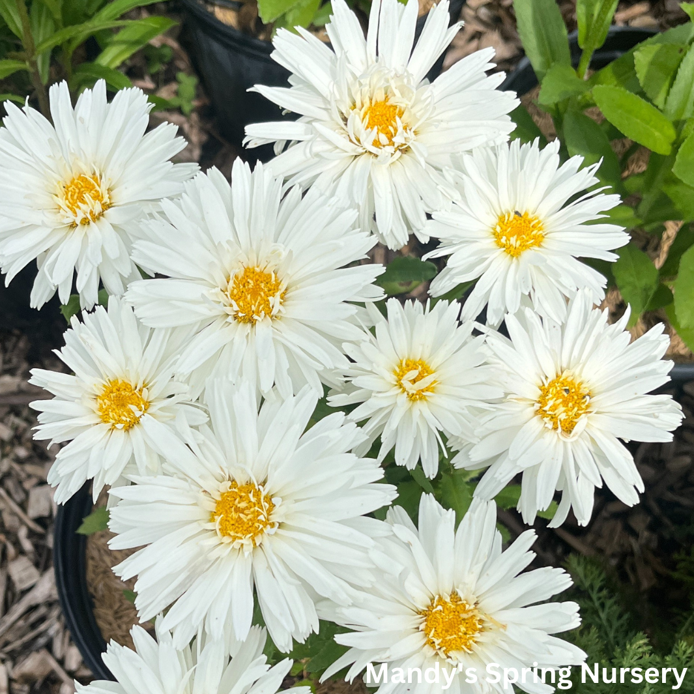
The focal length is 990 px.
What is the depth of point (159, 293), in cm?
32.4
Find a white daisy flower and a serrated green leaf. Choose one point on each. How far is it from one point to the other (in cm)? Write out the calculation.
White daisy flower: pixel (253, 520), depth ≈ 32.9 cm
Serrated green leaf: pixel (635, 118), depth ≈ 41.2 cm
Difference in the image plane ≈ 21.6 cm
Depth difference = 41.2 − 32.9 = 8.3 cm
Straight-line distance = √(difference in the image plane² + depth difference²) = √(21.6² + 8.3²) = 23.1 cm
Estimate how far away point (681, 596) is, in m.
0.503
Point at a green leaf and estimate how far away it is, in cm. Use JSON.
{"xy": [75, 34], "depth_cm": 49.1}
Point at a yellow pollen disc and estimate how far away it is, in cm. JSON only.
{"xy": [451, 625], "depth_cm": 34.3}
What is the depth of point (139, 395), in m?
0.354
